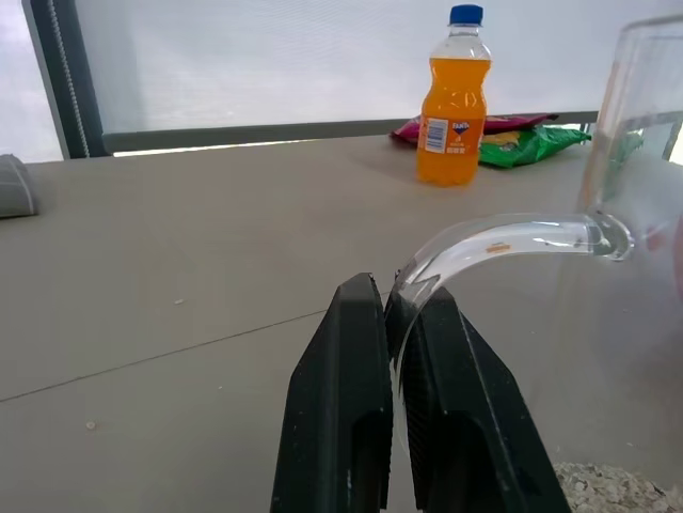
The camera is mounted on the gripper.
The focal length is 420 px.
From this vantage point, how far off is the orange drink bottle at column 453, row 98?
40 cm
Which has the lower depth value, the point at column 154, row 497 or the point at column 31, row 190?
the point at column 154, row 497
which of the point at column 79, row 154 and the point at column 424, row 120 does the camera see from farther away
the point at column 79, row 154
